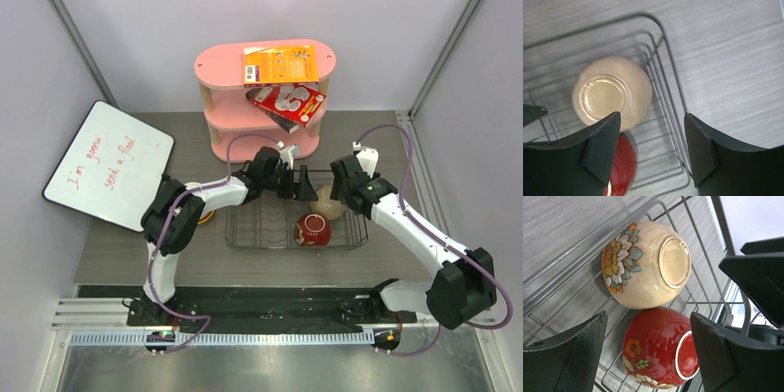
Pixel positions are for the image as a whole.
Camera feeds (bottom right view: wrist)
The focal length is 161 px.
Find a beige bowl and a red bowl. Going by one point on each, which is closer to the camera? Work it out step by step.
Beige bowl: pixel (645, 265), depth ≈ 15.3 cm
Red bowl: pixel (659, 349), depth ≈ 17.9 cm
Comparison: 15.3 < 17.9
Closer: beige bowl
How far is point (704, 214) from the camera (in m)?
0.394
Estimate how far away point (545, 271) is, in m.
0.161
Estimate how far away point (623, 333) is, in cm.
22.9
